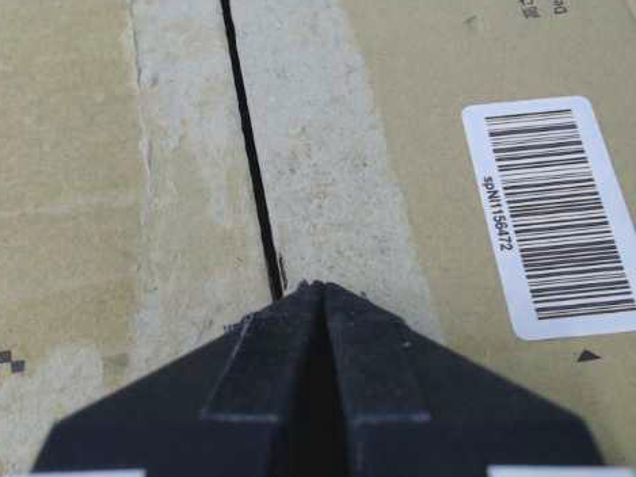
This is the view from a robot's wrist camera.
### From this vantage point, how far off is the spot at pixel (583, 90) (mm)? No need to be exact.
186

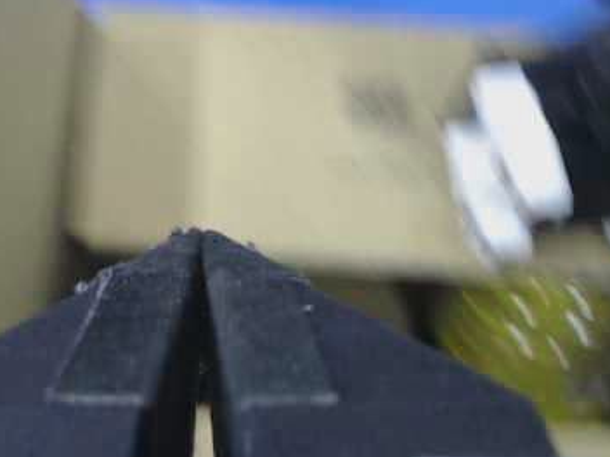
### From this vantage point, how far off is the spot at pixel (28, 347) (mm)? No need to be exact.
111

